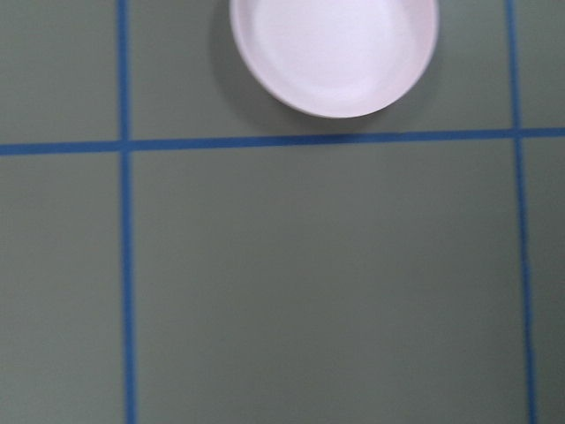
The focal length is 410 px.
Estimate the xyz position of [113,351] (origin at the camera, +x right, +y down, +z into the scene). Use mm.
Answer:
(-154, 125, 374)

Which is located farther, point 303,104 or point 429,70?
point 429,70

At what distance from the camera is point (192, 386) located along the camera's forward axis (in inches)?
15.12

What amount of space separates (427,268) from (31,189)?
38.8 centimetres

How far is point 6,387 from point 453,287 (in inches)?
17.09

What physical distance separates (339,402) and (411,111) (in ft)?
0.995

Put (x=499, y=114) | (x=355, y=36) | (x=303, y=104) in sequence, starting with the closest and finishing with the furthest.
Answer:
(x=303, y=104), (x=355, y=36), (x=499, y=114)

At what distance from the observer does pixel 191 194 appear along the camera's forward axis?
1.275 ft

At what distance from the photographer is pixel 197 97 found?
392 mm

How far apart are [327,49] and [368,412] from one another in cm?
36.4

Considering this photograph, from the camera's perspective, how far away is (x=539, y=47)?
451mm

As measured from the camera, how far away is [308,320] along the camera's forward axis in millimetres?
403

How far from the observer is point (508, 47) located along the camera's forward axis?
0.445 meters

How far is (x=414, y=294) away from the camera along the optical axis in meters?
0.421

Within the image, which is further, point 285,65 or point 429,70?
point 429,70

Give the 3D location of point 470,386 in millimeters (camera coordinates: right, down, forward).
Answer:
(196, 181, 428)

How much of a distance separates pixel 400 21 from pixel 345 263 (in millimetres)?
251

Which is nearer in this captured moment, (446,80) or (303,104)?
(303,104)

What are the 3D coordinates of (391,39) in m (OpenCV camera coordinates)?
(0.110, -0.177, 0.415)

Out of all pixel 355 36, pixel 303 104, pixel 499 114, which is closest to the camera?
pixel 303 104

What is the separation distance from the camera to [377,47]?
41.4 cm

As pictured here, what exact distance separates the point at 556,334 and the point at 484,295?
9.8cm

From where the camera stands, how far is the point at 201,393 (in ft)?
1.264
